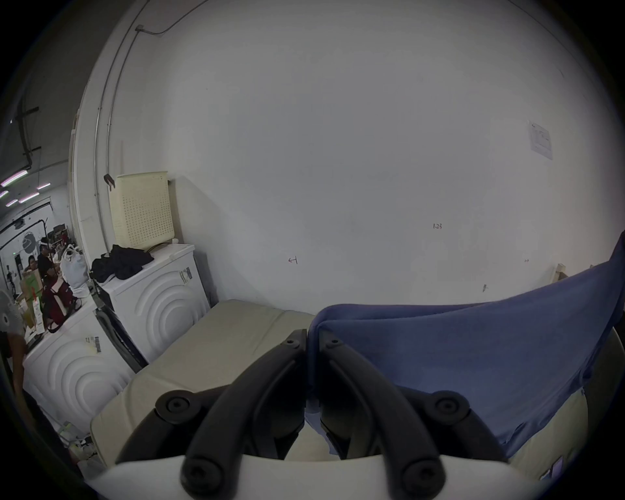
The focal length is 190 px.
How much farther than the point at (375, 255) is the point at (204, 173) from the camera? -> 12.3 cm
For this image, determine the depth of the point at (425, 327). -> 12.7 cm
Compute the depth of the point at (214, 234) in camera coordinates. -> 104.6 cm
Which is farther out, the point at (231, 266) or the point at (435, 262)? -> the point at (231, 266)
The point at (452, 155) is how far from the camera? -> 54.5 cm
